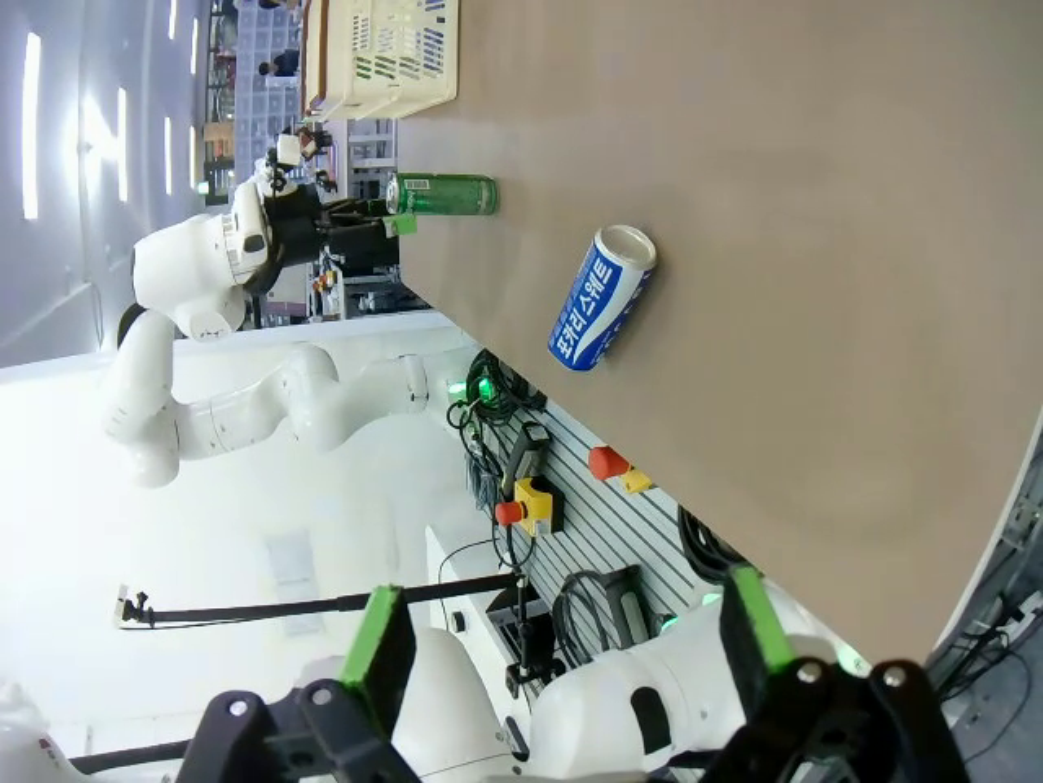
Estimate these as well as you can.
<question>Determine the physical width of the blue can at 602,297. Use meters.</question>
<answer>0.052 meters</answer>
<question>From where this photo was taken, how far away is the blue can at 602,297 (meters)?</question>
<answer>0.462 meters</answer>
